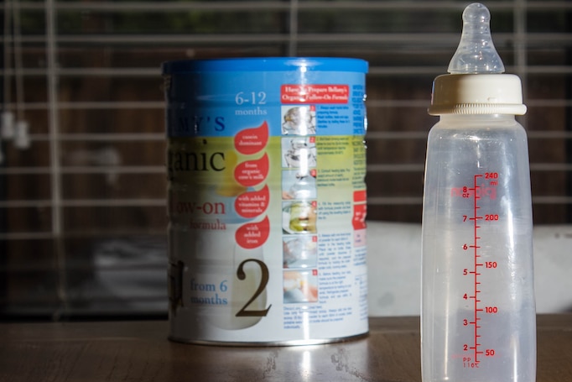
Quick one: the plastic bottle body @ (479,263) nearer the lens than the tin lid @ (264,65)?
Yes.
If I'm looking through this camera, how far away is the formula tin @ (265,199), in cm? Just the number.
87
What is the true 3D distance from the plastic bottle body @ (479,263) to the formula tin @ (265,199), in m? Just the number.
0.18
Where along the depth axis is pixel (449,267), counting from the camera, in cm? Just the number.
75
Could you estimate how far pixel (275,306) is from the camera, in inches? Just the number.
34
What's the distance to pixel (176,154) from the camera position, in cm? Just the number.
90
